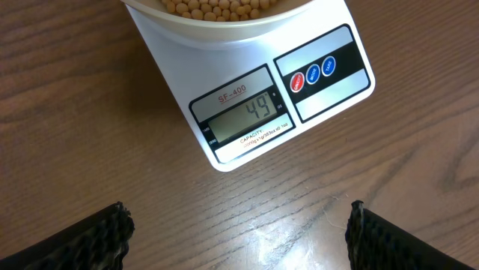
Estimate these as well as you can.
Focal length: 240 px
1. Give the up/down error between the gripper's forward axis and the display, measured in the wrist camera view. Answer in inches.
It's 0.3 in up.
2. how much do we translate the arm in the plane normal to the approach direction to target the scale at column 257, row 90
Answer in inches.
That's 0.5 in to the right and 0.8 in up.
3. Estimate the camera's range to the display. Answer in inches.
7.4 in, roughly.
